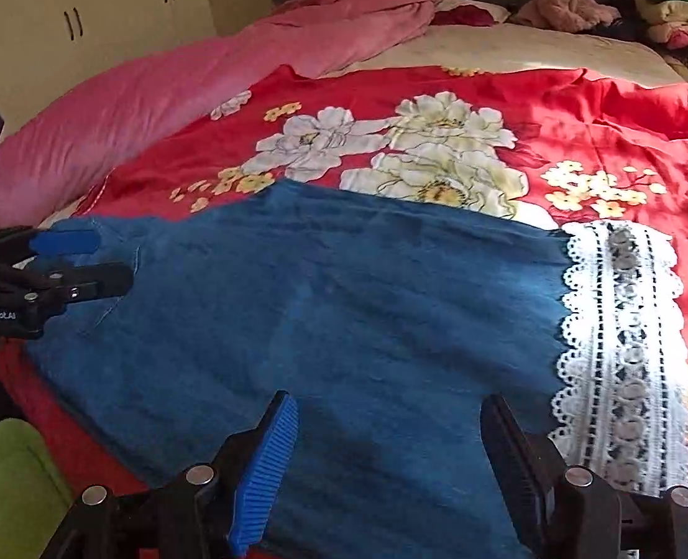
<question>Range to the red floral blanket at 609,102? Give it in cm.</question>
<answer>~35.5cm</answer>
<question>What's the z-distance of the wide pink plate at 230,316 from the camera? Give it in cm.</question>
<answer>can't see any wide pink plate</answer>
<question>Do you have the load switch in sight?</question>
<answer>no</answer>
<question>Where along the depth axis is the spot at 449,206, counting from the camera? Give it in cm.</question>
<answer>~25.3cm</answer>
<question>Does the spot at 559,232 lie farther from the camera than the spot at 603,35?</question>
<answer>no</answer>
